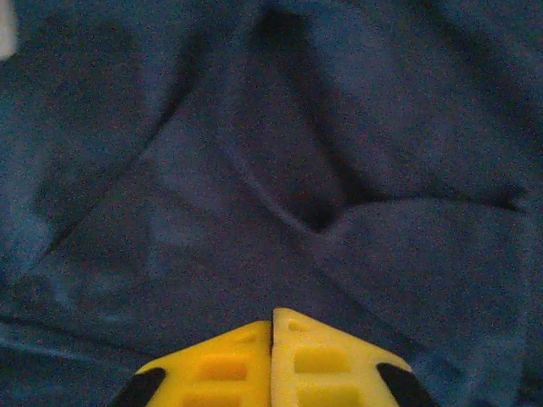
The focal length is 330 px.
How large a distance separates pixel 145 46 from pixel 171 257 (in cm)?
9.2

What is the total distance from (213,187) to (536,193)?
15.5cm

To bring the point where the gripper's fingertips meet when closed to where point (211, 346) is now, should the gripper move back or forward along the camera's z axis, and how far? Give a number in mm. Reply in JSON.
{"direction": "back", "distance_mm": 21}

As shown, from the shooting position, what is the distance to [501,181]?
6.24 inches

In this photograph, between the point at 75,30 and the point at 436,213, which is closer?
the point at 75,30

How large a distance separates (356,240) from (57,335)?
14.4 cm

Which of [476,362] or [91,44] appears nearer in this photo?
[91,44]

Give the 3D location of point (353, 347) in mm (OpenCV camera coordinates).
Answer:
(18, 30, 70)

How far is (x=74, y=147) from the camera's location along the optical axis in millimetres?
143

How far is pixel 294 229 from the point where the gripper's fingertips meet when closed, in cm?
6.8

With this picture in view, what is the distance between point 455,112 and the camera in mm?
155

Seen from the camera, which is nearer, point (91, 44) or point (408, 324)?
point (91, 44)

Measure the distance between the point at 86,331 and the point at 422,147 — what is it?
179mm

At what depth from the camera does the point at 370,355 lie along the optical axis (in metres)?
0.07

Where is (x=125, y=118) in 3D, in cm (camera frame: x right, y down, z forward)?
(-6.1, -3.7, 14.3)

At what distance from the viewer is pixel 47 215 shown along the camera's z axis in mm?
144

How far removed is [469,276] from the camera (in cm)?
16.1

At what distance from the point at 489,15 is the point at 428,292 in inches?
5.09

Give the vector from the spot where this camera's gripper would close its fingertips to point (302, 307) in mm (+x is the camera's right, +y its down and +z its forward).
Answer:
(16, 16, 70)

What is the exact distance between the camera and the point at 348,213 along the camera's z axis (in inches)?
6.17

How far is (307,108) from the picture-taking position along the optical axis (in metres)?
0.15

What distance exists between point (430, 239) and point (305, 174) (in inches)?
2.72

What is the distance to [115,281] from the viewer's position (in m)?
0.15

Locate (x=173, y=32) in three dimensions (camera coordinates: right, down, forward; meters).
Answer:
(-0.039, -0.072, 0.138)

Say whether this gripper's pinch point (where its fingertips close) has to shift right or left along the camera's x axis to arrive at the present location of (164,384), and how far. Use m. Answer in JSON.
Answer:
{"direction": "left", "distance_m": 0.020}
